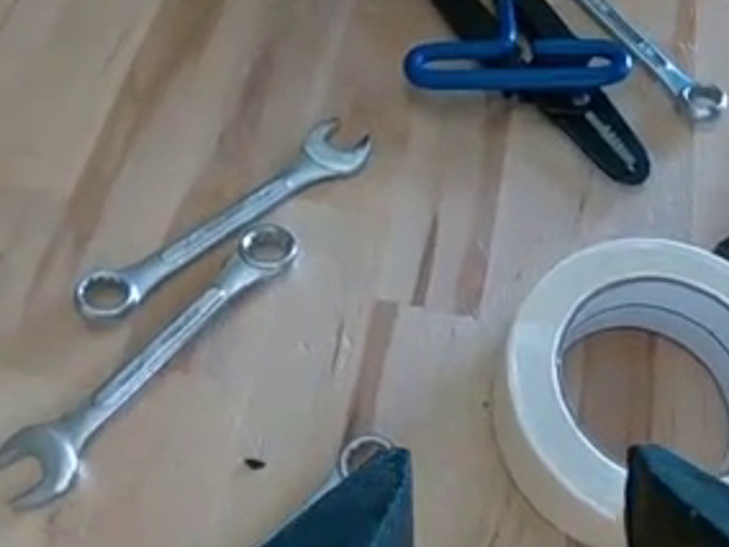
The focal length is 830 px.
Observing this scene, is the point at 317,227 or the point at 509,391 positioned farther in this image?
the point at 317,227

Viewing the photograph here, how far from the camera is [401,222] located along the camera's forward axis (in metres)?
0.359

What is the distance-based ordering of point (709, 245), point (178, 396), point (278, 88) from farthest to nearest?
point (278, 88), point (709, 245), point (178, 396)

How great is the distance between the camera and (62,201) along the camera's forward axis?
0.361 m

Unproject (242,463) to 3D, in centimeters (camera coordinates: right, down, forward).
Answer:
(-4.4, 6.9, 30.3)

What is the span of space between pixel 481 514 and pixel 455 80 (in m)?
0.196

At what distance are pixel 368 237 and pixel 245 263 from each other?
2.06 inches

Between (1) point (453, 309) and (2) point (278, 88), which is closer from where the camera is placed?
(1) point (453, 309)

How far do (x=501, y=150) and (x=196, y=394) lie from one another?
0.174 m

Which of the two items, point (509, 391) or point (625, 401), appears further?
point (625, 401)

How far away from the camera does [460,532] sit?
0.951 ft

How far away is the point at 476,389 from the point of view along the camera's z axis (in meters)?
0.319

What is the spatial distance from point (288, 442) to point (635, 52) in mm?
259

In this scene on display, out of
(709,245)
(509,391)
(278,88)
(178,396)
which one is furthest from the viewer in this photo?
(278,88)

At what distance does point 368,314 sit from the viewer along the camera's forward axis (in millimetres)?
335

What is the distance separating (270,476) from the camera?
300 millimetres

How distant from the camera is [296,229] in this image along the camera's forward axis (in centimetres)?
35.6

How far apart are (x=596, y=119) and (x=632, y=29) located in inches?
2.71

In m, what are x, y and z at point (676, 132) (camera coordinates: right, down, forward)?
(0.149, -0.067, 0.389)

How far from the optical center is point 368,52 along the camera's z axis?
1.345 feet

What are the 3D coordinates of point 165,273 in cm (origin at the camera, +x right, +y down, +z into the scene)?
(-7.8, 0.1, 34.1)

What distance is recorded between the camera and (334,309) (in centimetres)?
33.6

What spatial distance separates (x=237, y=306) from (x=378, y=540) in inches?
10.48
